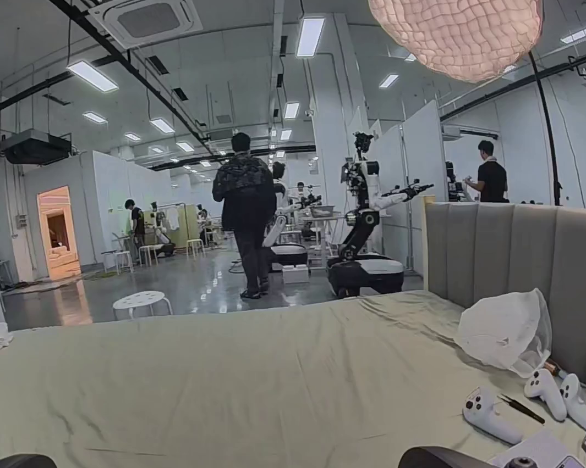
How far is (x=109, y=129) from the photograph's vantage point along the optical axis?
6.948m

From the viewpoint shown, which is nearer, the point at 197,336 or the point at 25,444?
the point at 25,444

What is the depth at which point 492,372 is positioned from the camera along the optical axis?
0.569 m

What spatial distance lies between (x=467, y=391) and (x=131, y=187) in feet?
26.486

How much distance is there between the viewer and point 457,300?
1002mm

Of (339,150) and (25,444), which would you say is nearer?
(25,444)

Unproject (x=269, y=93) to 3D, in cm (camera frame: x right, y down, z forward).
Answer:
(-44.0, -350.5, 735.3)

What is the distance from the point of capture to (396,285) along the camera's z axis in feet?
9.099

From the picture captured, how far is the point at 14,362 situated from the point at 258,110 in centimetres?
812.0

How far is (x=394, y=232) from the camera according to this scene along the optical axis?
408.6 cm

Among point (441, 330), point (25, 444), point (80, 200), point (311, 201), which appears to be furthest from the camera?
point (80, 200)

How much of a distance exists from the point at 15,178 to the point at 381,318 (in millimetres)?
8737

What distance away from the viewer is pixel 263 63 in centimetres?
699.4

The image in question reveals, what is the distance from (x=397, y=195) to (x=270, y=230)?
216.5cm

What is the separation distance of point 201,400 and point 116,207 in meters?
7.562

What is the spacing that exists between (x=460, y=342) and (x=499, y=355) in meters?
0.120

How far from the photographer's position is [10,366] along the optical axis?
0.648 meters

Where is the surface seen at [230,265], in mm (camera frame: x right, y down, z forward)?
(-1061, 524, 5268)

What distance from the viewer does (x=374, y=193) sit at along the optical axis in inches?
108.15

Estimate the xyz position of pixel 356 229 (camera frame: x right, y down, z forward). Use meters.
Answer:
(0.593, -0.050, 2.906)

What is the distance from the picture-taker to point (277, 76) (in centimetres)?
689.1

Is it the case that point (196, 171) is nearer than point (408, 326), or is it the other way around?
point (408, 326)

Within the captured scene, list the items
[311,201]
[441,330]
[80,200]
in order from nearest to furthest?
[441,330]
[311,201]
[80,200]
